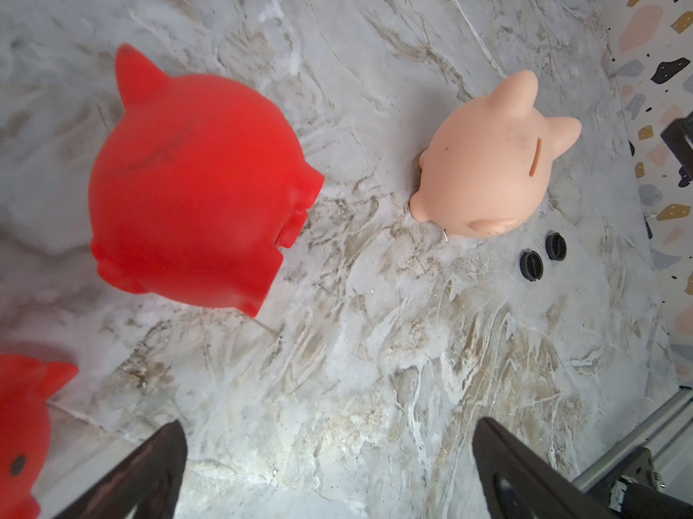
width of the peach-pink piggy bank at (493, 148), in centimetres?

Probably around 9.9 centimetres.

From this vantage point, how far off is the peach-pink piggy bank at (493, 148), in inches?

8.8 inches or so.

